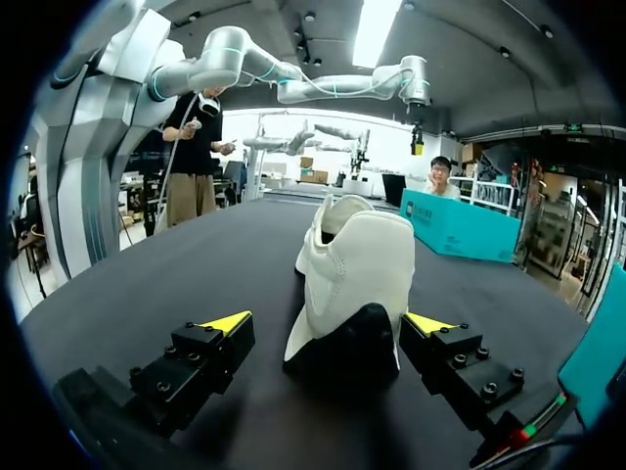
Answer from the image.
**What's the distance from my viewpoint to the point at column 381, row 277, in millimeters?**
It's about 105 millimeters away.

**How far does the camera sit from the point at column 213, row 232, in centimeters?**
40.2 centimeters.

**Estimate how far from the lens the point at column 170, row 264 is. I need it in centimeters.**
Its depth is about 24.1 centimeters.

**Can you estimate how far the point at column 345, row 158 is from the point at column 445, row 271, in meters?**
The distance is about 4.541 meters.

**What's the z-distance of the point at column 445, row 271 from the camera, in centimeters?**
It's 35.5 centimeters away.

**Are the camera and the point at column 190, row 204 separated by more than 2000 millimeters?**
Nope.

